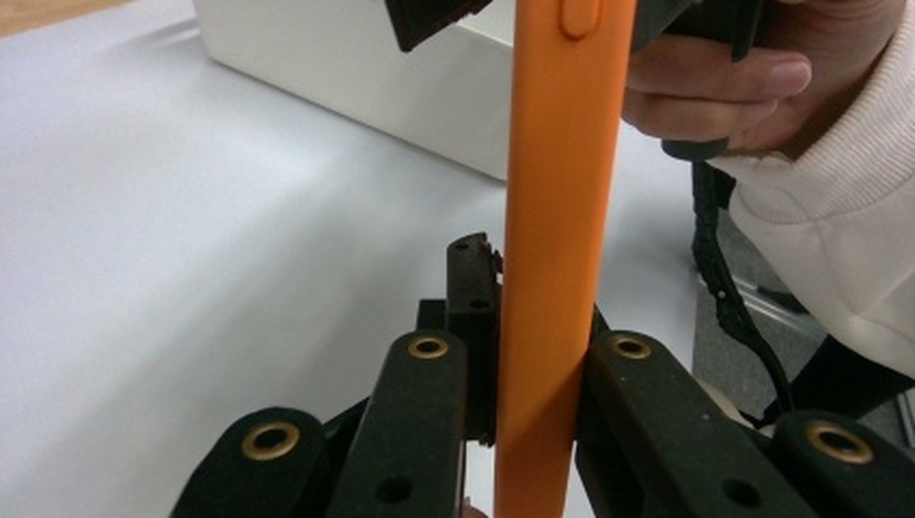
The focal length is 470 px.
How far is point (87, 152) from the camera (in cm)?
27.2
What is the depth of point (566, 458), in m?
0.083
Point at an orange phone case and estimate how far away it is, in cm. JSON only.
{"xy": [572, 33], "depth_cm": 5.4}
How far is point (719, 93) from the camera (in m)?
0.165
